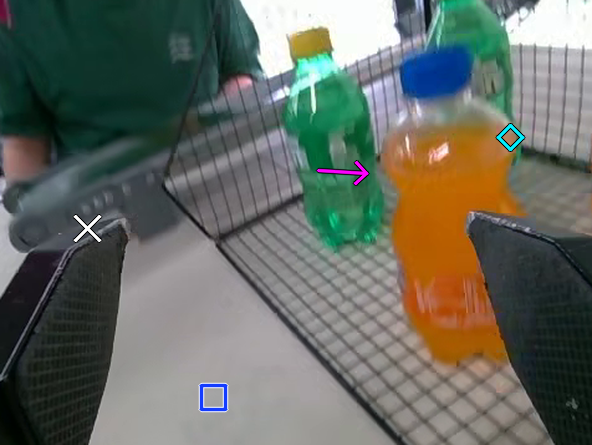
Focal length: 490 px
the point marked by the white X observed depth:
8.8 centimeters
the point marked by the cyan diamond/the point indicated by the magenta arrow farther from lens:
the point indicated by the magenta arrow
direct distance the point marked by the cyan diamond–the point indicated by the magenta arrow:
13.2 centimeters
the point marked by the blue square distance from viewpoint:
27.7 centimeters
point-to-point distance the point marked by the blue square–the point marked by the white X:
21.3 centimeters
